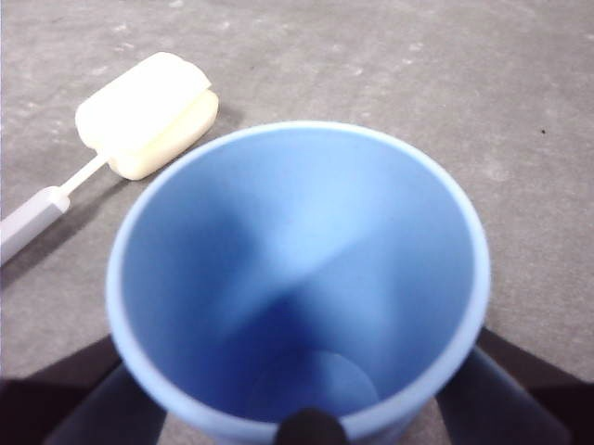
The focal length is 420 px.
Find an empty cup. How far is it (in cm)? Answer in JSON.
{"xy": [297, 277], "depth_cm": 14.0}
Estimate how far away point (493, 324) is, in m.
0.188
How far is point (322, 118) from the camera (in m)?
0.299
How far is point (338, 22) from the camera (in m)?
0.399
